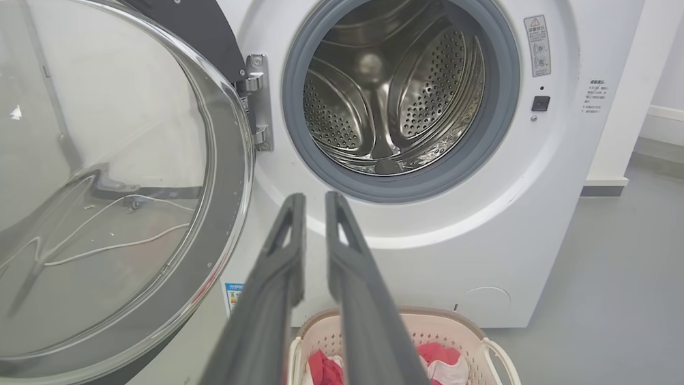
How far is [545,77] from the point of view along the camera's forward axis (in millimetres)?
474

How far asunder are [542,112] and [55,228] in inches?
23.52

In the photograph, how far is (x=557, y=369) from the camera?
652 mm

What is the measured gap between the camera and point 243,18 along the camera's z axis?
1.360 ft

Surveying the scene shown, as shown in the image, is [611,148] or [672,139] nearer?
[611,148]

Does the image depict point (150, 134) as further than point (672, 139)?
No

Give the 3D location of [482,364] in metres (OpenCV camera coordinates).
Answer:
(0.214, 0.263, 0.524)

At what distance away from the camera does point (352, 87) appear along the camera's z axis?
842 mm

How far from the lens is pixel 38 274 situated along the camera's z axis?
0.821 feet

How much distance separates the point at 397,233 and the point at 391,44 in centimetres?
46.7

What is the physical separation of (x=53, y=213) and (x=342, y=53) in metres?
0.695

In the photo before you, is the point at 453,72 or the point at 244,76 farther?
the point at 453,72

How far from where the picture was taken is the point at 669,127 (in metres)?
1.520

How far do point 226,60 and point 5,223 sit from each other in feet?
0.853

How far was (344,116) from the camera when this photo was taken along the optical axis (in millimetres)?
871

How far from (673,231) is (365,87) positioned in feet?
3.511

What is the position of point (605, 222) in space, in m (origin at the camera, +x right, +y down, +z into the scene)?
(0.853, 0.098, 1.095)

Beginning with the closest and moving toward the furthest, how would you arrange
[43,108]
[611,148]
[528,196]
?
[43,108] < [528,196] < [611,148]

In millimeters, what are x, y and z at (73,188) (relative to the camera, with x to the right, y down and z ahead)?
(-218, -3, 259)

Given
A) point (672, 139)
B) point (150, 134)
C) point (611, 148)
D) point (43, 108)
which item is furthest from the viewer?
point (672, 139)

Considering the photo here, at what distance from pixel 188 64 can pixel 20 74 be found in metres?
0.118

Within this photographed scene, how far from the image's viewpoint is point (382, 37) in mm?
774

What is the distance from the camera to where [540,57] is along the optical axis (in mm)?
461
